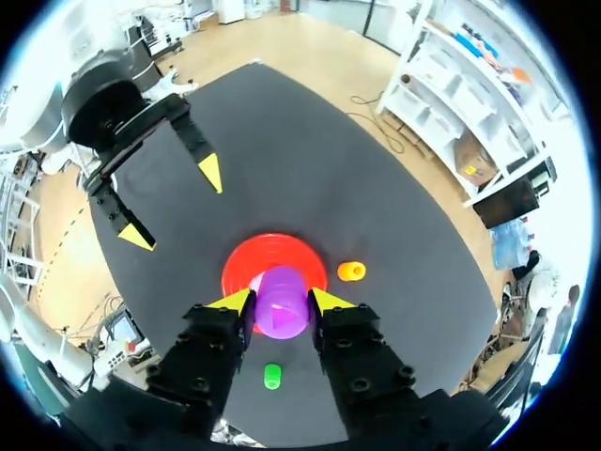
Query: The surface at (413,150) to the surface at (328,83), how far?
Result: 90.4 centimeters
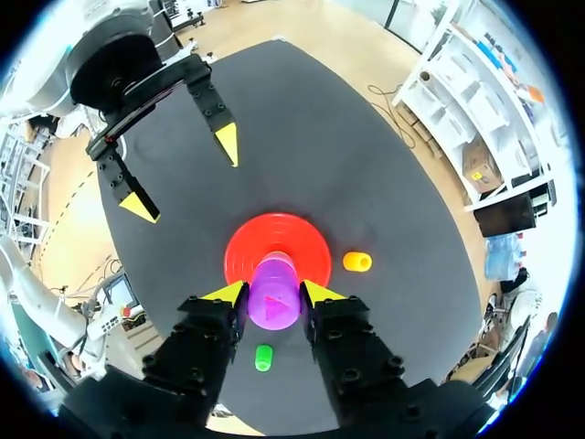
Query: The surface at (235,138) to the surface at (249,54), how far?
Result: 45.4 centimeters
